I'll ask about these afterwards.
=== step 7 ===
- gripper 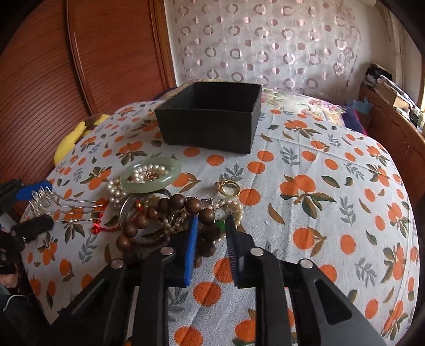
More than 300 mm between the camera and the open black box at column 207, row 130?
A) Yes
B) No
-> B
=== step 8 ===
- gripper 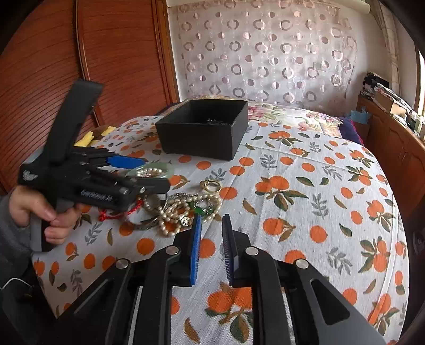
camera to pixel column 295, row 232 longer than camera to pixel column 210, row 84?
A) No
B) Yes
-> A
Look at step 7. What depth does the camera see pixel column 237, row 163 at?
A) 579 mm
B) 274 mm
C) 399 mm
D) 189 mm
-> D
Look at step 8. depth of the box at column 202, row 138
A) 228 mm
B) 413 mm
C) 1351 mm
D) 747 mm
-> A
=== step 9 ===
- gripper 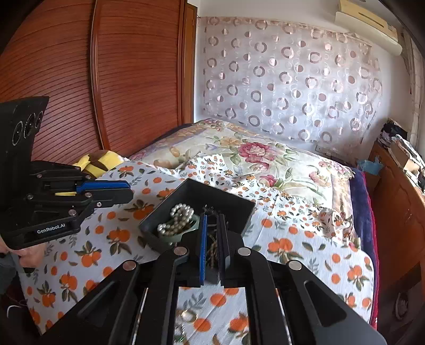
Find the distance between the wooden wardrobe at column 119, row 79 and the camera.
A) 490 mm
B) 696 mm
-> B
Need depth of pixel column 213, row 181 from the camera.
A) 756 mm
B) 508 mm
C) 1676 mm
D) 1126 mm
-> A
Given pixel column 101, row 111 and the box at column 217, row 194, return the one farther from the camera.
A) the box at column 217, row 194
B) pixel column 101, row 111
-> B
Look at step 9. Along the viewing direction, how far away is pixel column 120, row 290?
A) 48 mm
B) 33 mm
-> A
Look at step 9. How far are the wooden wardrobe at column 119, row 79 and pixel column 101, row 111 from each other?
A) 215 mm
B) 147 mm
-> A
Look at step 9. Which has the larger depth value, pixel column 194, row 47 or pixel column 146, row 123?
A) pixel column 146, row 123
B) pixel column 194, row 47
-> B
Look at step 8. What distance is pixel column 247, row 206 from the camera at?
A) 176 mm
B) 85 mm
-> A
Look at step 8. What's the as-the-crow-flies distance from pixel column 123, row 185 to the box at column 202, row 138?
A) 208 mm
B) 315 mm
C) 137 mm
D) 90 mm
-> C
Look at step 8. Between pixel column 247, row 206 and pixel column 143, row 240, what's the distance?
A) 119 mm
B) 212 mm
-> A
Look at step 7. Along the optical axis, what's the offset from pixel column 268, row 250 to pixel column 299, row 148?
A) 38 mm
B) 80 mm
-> B
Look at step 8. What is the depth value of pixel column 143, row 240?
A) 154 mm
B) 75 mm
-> A
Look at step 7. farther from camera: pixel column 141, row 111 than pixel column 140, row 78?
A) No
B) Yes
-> A
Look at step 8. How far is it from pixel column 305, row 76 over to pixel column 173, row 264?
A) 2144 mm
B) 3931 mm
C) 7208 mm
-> A
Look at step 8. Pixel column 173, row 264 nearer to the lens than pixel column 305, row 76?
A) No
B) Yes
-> B
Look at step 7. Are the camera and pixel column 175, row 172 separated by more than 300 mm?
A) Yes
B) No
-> B
